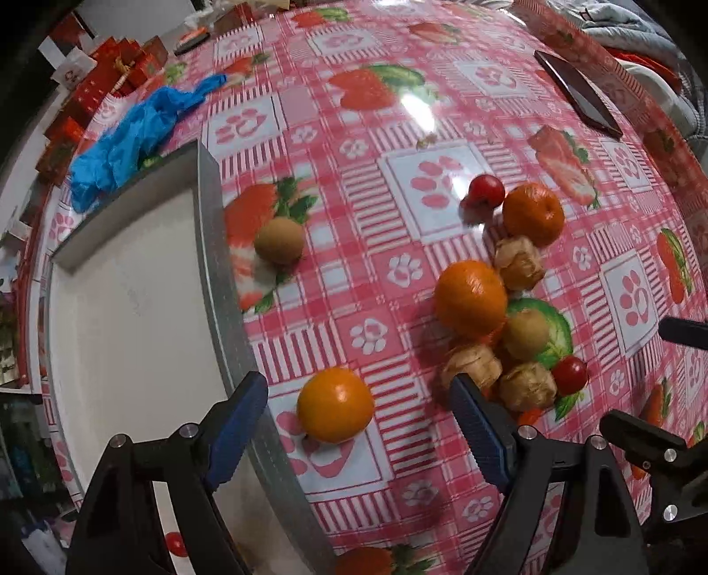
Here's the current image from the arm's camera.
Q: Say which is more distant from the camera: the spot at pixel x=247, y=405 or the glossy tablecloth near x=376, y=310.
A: The glossy tablecloth near x=376, y=310, by depth.
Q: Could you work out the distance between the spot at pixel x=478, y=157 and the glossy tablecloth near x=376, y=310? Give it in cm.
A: Approximately 13.3 cm.
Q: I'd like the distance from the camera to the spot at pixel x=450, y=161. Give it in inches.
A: Somewhere near 6.4 in.
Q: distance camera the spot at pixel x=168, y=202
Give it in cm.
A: The spot at pixel x=168, y=202 sits about 16.7 cm away.
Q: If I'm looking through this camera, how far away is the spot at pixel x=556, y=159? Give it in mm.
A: About 158 mm.
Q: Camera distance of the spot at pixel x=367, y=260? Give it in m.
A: 0.151 m from the camera.
